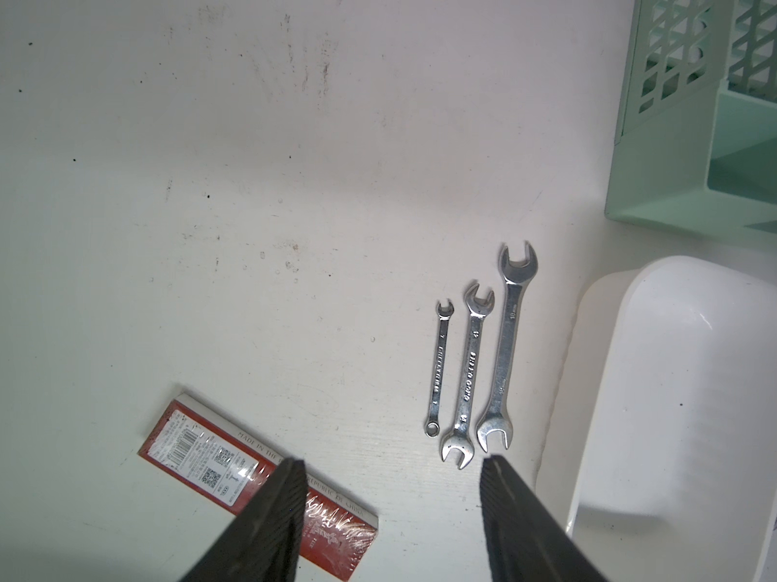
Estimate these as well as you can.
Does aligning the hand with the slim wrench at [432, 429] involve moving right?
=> Yes
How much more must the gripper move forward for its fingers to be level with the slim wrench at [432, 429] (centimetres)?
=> 14.1
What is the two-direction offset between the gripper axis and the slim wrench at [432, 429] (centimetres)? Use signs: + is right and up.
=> 3.1, -14.6
